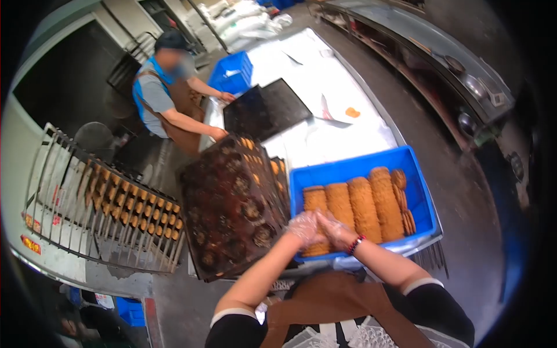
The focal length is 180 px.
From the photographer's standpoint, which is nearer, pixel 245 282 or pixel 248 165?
pixel 245 282

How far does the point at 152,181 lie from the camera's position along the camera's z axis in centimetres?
218.3

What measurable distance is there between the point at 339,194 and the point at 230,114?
3.480 ft

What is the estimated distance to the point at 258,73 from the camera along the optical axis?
1533 millimetres

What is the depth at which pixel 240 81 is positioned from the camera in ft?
4.674

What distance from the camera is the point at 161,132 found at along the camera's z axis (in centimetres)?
115.1

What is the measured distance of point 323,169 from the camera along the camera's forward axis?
678mm

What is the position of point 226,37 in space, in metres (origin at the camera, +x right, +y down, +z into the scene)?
(-0.581, -1.684, 1.812)

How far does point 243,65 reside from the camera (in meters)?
1.435

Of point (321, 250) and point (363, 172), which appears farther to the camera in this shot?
point (363, 172)

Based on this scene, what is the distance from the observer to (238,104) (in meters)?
1.387

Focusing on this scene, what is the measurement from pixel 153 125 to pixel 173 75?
405mm

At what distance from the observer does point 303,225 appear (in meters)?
0.520

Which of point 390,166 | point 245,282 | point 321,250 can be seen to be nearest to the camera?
point 245,282

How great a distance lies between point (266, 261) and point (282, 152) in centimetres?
69.1

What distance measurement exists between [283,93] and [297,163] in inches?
24.81

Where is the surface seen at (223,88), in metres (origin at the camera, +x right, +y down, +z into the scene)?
(-0.405, -0.678, 1.393)

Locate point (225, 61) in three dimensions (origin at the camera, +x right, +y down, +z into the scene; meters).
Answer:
(-0.493, -1.145, 1.646)

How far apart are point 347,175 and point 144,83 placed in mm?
1178

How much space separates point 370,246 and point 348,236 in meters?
0.076

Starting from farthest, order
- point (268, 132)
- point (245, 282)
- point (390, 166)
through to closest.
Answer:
point (268, 132)
point (390, 166)
point (245, 282)

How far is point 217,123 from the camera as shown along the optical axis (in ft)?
4.447

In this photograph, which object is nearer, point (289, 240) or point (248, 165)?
point (289, 240)
